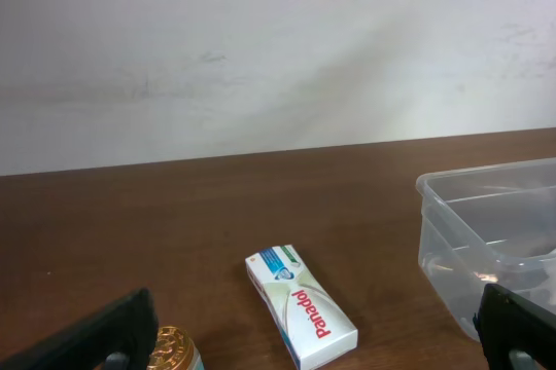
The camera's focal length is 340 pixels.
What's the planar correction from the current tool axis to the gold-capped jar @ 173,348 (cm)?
9.6 left; 12.1 down

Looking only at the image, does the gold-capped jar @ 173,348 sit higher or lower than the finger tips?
lower

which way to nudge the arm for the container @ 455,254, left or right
right

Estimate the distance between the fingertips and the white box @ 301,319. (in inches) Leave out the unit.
7.4

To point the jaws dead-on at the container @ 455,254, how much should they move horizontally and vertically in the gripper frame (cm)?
11.4 right; 10.2 down

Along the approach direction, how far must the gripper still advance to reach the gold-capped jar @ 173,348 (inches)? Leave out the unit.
3.1

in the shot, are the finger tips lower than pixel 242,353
no

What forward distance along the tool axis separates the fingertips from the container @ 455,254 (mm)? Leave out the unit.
154

